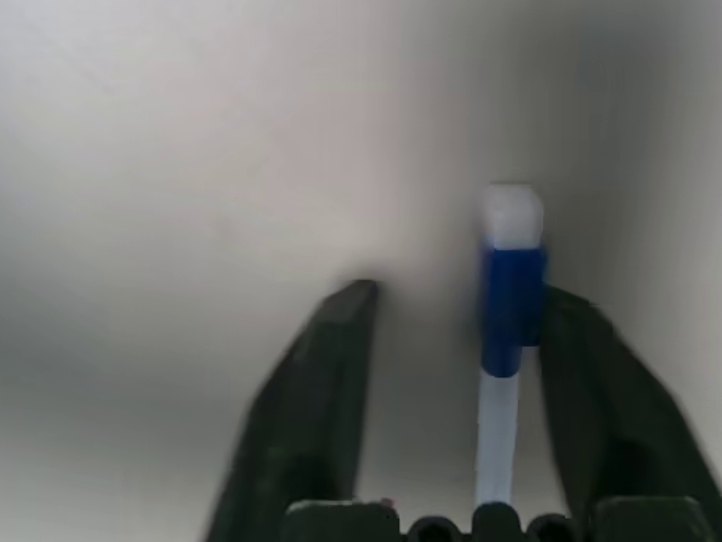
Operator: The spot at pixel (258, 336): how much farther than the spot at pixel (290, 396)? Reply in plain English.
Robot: The spot at pixel (258, 336) sits deeper in the scene than the spot at pixel (290, 396), by 46 millimeters.
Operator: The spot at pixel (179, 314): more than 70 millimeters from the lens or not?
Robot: Yes.
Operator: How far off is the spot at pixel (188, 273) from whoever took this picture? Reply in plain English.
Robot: The distance between the lens and the spot at pixel (188, 273) is 124 millimeters.
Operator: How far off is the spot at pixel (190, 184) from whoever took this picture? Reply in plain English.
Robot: The camera's distance to the spot at pixel (190, 184) comes out to 113 millimeters.
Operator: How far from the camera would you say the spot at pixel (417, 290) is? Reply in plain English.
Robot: Looking through the camera, the spot at pixel (417, 290) is about 125 millimeters away.
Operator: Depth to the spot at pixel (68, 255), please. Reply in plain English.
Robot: The camera sees the spot at pixel (68, 255) at a depth of 123 millimeters.
